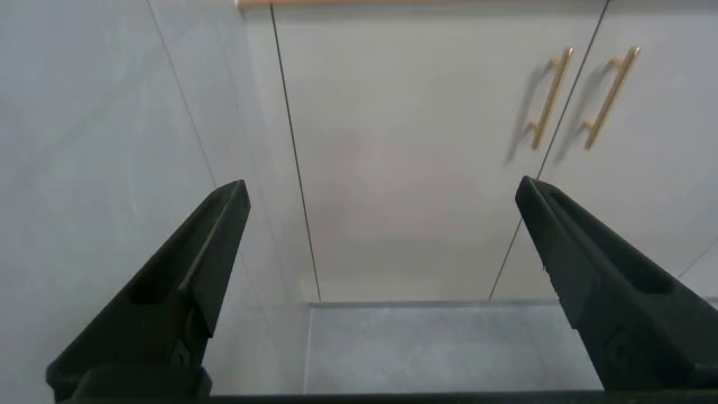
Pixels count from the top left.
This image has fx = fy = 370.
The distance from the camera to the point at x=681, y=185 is 59.6 cm.
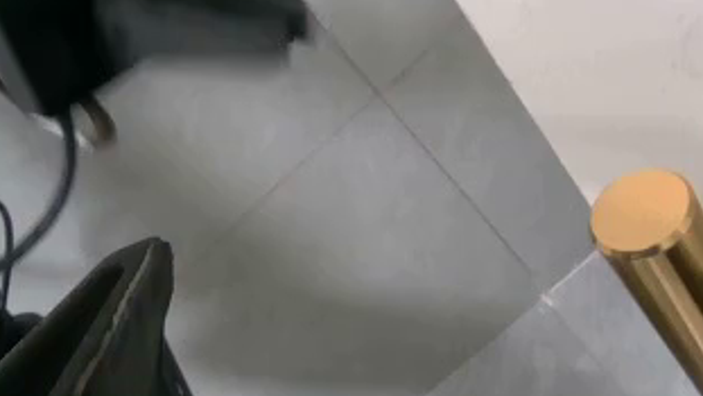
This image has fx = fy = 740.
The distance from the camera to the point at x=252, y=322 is 94.3 cm.
